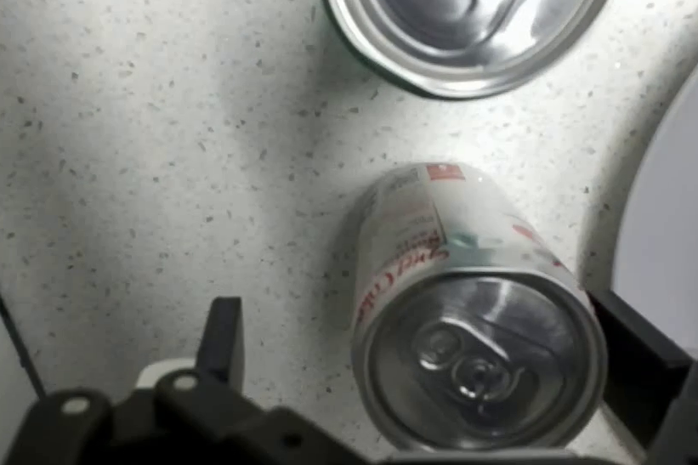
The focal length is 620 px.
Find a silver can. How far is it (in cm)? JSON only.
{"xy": [478, 339], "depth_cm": 13.8}
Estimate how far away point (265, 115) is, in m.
0.228
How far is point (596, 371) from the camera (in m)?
0.137
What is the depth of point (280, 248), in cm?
24.4
